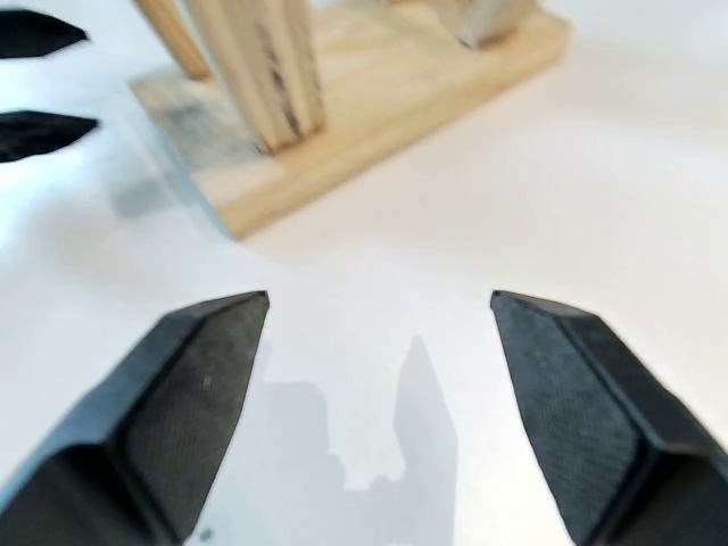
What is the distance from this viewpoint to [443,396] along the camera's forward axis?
0.131 metres

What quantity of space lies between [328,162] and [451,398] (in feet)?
0.410

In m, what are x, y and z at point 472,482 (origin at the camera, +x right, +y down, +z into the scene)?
(0.035, 0.065, 0.117)

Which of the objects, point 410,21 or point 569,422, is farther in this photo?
point 410,21

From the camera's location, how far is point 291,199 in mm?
177

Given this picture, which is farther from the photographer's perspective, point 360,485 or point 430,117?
point 430,117

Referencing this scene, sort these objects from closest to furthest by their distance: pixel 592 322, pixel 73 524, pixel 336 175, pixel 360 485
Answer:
pixel 73 524 < pixel 592 322 < pixel 360 485 < pixel 336 175

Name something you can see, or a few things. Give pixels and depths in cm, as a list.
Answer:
- seat board (375, 91): 19.1 cm

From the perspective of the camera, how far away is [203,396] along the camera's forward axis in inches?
2.64

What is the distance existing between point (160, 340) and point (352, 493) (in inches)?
3.41

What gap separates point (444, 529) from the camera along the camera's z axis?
0.110m

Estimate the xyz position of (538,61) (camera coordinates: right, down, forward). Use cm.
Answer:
(10.8, -14.5, 21.9)

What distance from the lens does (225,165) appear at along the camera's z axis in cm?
17.0

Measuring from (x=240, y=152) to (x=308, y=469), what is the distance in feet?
0.487

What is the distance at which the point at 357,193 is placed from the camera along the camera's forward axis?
184 mm

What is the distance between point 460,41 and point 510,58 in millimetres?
33

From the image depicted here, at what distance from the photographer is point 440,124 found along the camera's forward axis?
0.203 m

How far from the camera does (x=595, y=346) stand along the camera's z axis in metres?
0.062
